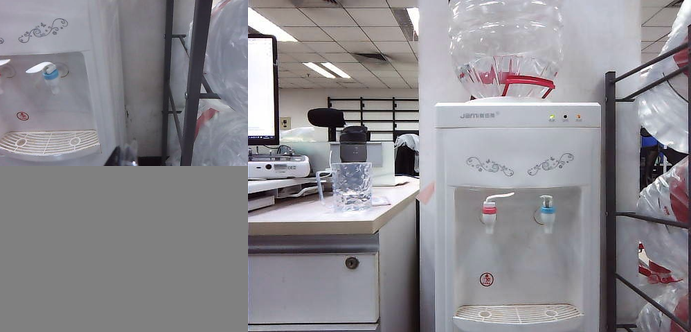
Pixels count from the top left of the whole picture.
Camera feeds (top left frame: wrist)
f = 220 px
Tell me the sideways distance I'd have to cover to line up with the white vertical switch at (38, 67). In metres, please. 0.163 m left
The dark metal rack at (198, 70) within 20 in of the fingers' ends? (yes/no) yes
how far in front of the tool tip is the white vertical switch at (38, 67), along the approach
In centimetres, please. 24.0 cm
